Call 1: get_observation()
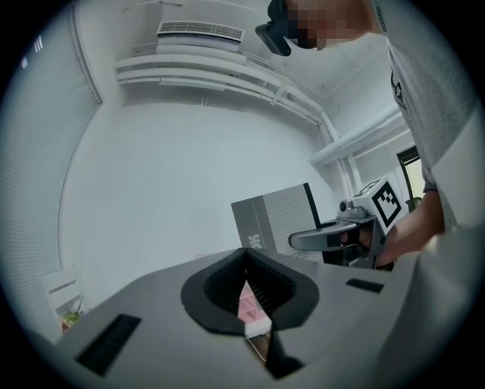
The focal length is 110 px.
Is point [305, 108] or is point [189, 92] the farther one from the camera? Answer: point [305, 108]
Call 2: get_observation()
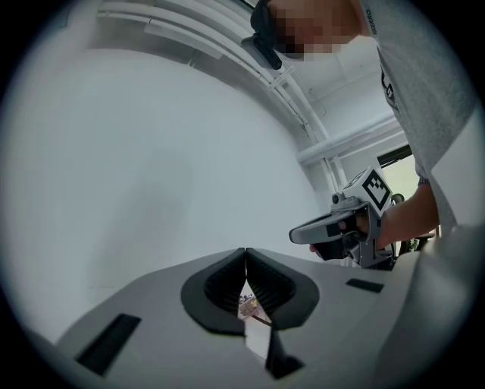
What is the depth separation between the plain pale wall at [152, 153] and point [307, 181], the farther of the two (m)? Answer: 1.12 m
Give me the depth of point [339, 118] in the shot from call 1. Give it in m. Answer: 1.32 m
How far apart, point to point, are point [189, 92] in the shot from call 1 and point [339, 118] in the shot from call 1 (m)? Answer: 2.29 m
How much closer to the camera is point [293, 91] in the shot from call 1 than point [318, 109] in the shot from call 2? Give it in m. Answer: 0.50 m
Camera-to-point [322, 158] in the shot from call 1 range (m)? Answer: 1.41 m
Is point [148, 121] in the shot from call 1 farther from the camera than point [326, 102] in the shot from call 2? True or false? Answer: false
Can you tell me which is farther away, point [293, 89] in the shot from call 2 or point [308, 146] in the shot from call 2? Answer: point [308, 146] in the shot from call 2
